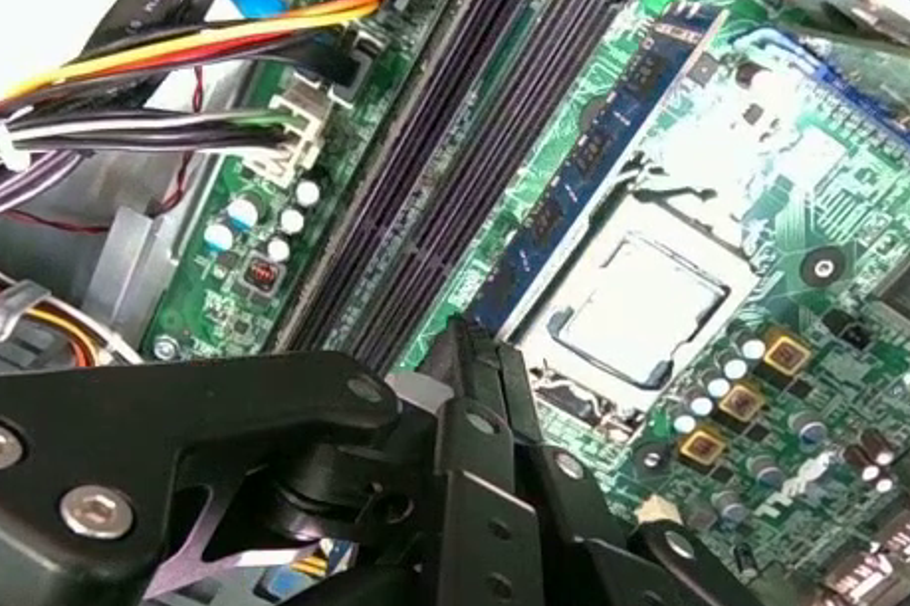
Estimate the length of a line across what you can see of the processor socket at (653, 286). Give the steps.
Real size ≈ 5.4 cm
Edges: (577, 384), (699, 228)
Apparent size = √((699 - 577)² + (384 - 228)²) = 198 px
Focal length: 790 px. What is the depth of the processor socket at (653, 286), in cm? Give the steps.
Depth = focal length × real size / apparent size = 790 × 5.4 / 198 = 21.5 cm
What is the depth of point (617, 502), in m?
0.26
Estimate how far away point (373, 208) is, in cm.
20.7
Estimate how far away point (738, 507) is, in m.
0.25
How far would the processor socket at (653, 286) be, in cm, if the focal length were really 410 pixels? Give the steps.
Depth = focal length × real size / apparent size = 410 × 5.4 / 198 = 11.2 cm
